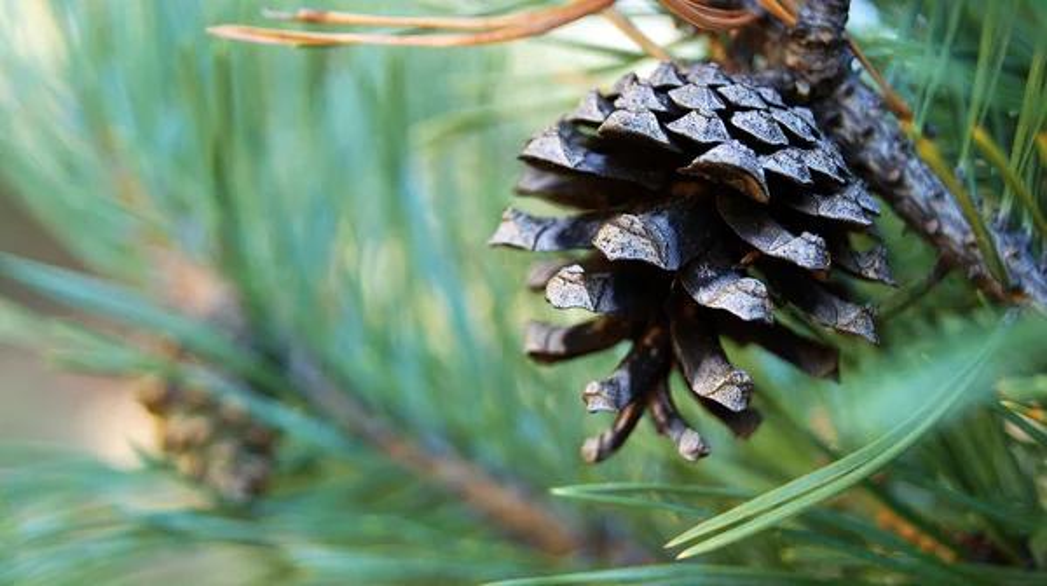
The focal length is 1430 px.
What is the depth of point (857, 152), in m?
0.175
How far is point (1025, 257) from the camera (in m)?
0.174
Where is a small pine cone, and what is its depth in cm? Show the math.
Pixel: (690, 241)
Edges: (606, 457), (735, 77)
Size in pixels = √((735 - 606)² + (457 - 77)²) = 401 px
Actual size ≈ 4.8 cm
Distance from the camera = focal length · actual size / size in pixels = 1430 · 4.8 / 401 = 17.1 cm
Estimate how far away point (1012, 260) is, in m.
0.173
